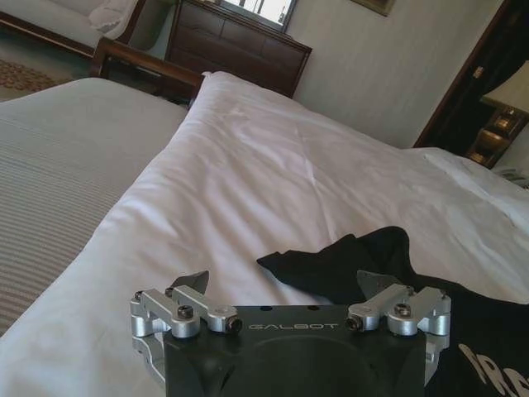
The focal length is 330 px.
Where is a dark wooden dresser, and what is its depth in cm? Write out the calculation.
Location: (212, 39)
Endpoints: (172, 29), (304, 64)
Apparent span = √((304 - 172)² + (64 - 29)²) = 137 px
Actual span ≈ 112.1 cm
Distance from the camera = focal length × actual span / apparent span = 330 × 112.1 / 137 = 270.0 cm
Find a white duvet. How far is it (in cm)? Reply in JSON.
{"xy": [258, 177], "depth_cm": 61.8}
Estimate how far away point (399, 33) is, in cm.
311.2
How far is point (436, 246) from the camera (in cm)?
65.4
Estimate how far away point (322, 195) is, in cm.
62.2
